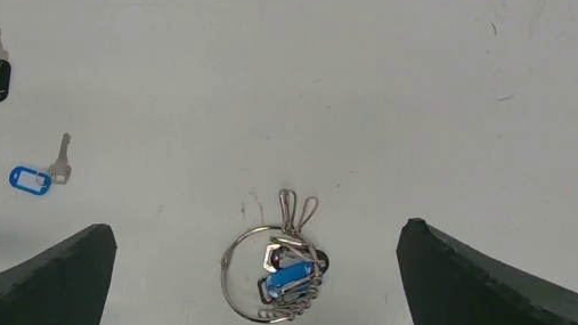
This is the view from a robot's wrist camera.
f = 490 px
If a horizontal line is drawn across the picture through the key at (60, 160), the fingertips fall below it.
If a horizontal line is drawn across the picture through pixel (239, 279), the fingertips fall above it.
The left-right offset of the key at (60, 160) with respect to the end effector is 19 cm to the left.
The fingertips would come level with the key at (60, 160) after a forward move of 24 cm.
